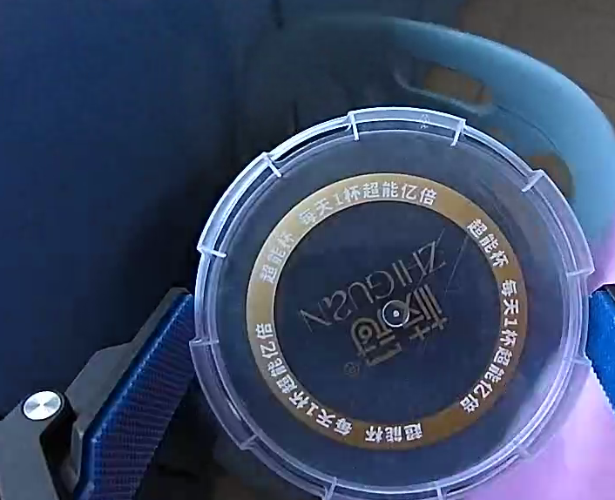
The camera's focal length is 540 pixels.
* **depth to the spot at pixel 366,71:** 38.7 centimeters.
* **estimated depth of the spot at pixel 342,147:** 11.2 centimeters.
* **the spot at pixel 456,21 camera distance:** 110.8 centimeters.
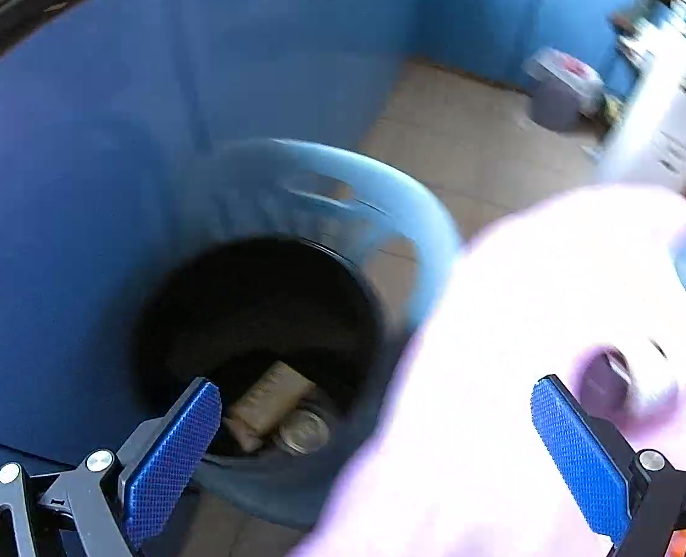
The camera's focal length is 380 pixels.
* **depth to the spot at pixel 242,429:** 46.8 centimeters.
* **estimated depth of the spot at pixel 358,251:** 39.3 centimeters.
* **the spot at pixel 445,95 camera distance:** 144.4 centimeters.
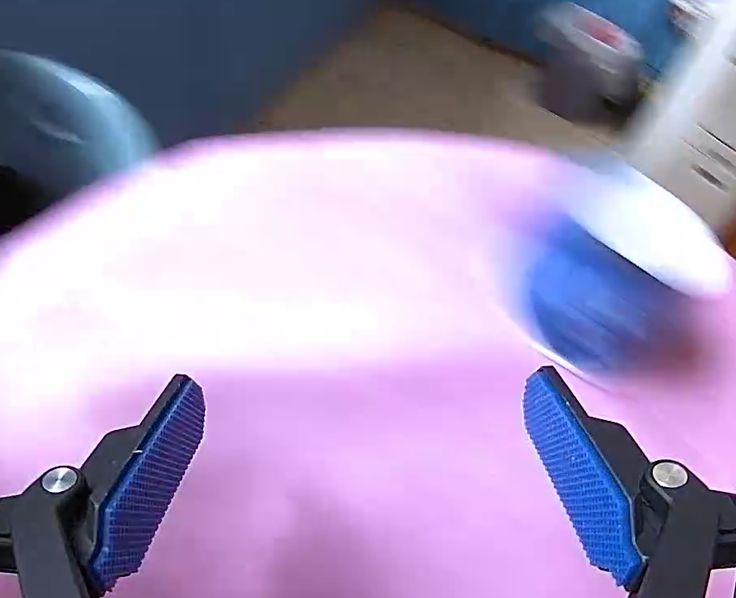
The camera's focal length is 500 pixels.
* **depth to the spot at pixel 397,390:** 18.1 centimeters.
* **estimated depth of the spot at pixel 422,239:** 22.0 centimeters.
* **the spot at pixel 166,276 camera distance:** 18.5 centimeters.
